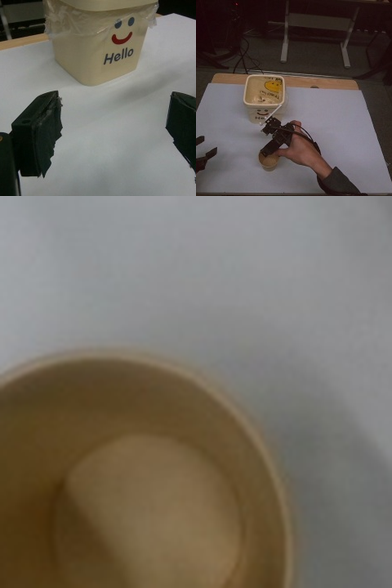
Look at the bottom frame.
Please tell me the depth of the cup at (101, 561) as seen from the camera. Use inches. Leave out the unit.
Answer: 8.4
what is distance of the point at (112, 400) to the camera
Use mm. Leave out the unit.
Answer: 180
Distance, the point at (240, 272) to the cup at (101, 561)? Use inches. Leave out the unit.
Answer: 3.6
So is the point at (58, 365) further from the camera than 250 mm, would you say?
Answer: No.
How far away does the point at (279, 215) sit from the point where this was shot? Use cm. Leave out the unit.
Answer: 22.5
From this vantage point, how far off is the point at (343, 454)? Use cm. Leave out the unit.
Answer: 21.6
